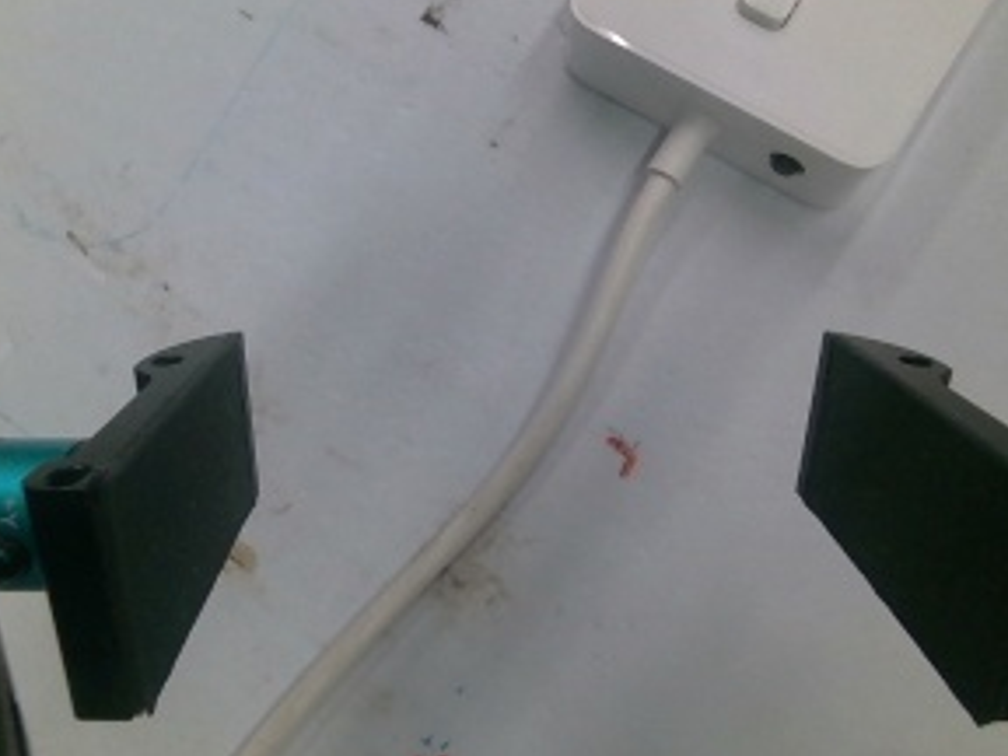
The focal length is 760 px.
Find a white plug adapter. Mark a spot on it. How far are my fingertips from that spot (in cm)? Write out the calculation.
Where the fingertips would meet: at (527, 421), depth ≈ 11.4 cm
White plug adapter: at (799, 43), depth ≈ 17.6 cm
Ahead = object depth - fingertip depth = 17.6 - 11.4 = 6.2 cm
Right of the fingertips ≈ 6.9 cm
Down from the fingertips ≈ -8.4 cm
Total distance = √(ahead² + right² + down²) = √(6.2² + 6.9² + (-8.4)²) = 12.5 cm
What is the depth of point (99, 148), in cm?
23.4
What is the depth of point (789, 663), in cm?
19.0
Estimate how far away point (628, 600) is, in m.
0.197
